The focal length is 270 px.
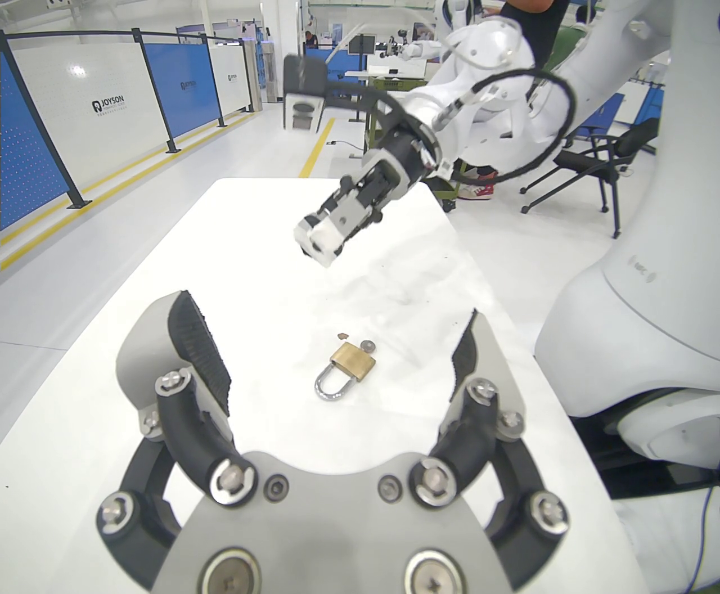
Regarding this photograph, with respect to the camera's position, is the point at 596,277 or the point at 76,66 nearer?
the point at 596,277

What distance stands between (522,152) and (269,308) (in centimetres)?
36.2

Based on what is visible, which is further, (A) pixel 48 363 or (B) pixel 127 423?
(A) pixel 48 363

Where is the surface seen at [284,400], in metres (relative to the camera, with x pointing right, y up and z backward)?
(-0.060, -0.106, -0.285)

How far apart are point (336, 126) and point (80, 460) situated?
4.766 metres

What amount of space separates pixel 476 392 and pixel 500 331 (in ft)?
1.093

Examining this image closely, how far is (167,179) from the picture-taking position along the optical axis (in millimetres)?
2521

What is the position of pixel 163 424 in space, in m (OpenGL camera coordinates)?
(-0.048, -0.034, -0.071)

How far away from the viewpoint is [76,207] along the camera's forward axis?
78.42 inches

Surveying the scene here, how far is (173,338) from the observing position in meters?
0.087

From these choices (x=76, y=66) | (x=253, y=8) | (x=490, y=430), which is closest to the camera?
(x=490, y=430)

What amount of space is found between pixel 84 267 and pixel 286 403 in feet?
6.365

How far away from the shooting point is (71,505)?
20.0 cm

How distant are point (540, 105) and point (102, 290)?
1874mm

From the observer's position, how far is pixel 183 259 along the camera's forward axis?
1.529 ft

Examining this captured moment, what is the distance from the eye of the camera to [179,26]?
12.265 ft

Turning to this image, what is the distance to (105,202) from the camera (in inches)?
83.23

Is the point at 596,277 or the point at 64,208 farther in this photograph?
the point at 64,208

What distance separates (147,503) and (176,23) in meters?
6.097

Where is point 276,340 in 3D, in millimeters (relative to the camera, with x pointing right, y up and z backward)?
(-82, -50, -345)

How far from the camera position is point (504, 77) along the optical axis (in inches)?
7.05

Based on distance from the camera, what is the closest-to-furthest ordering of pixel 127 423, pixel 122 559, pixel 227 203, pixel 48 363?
pixel 122 559 < pixel 127 423 < pixel 227 203 < pixel 48 363

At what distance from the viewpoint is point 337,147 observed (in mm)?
3343
